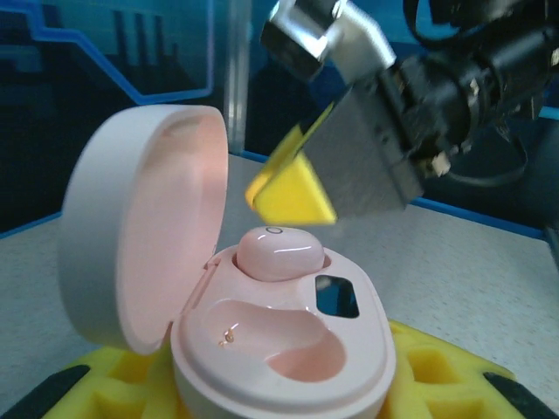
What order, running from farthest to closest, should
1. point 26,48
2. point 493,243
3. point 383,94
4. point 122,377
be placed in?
point 493,243 → point 26,48 → point 383,94 → point 122,377

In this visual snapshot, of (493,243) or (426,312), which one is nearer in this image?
(426,312)

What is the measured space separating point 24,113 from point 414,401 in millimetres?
596

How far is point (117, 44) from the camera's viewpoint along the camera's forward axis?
0.571m

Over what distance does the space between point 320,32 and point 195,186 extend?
5.51 inches

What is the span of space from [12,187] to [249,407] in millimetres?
591

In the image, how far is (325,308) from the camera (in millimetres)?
67

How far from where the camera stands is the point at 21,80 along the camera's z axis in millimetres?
465

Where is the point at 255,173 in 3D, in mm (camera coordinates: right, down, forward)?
(-54, -81, 772)

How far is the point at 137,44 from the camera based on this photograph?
60.6 cm

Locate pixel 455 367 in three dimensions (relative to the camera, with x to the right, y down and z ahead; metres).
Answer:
(0.033, 0.029, 0.062)

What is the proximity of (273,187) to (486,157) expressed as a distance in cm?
66.3

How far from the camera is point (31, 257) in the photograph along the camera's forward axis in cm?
43.2

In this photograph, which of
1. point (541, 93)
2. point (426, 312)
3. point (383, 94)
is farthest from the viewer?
point (426, 312)

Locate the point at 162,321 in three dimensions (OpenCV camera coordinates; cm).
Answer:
(-2.2, 2.1, 6.3)

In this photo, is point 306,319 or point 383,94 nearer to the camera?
point 306,319

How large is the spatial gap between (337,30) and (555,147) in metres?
0.634

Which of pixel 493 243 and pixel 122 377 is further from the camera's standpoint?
pixel 493 243

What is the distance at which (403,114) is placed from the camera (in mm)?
155

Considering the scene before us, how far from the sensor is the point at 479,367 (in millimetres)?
62

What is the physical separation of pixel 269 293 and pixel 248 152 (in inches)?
34.83

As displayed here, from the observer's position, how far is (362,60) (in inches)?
7.56

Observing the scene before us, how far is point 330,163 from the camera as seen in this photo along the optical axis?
0.485 ft
